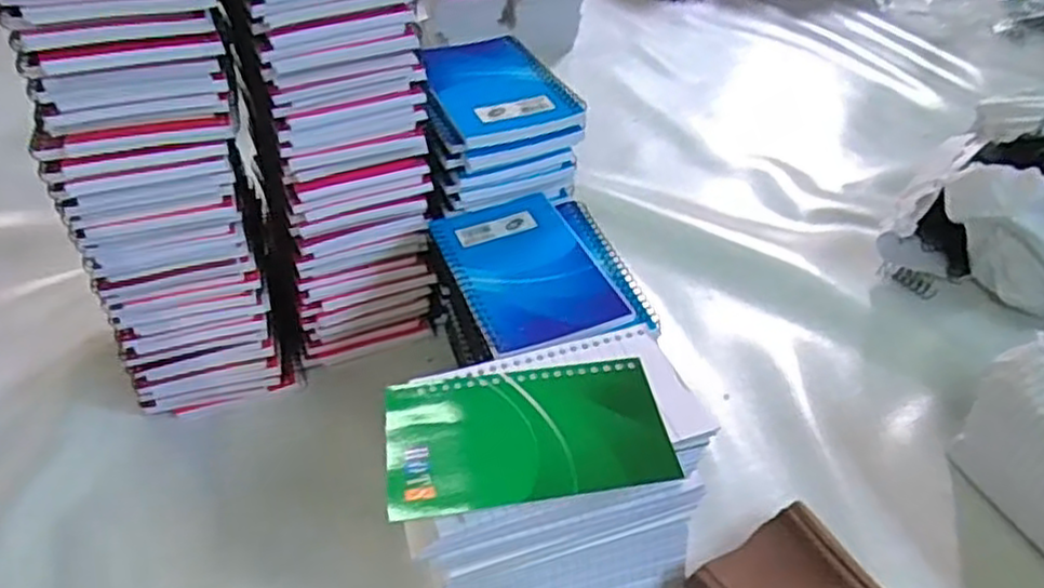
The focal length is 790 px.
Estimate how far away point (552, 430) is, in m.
0.375
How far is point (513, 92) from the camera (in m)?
0.525
